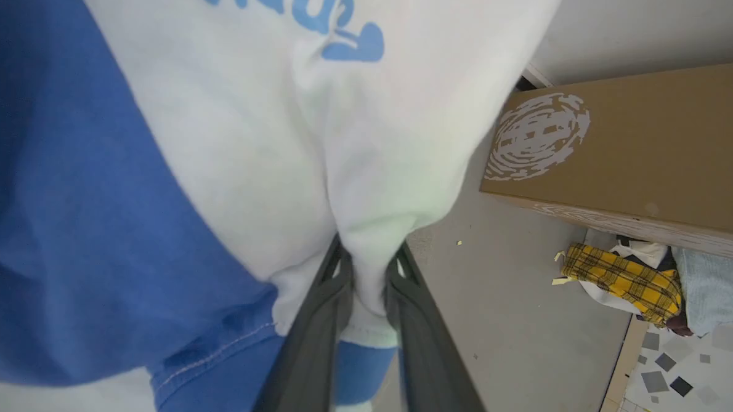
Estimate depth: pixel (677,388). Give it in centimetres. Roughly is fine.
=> 123 centimetres, roughly.
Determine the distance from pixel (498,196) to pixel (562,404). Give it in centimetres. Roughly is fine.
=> They're about 98 centimetres apart.
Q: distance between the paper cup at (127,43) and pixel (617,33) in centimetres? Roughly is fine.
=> I don't see a paper cup.
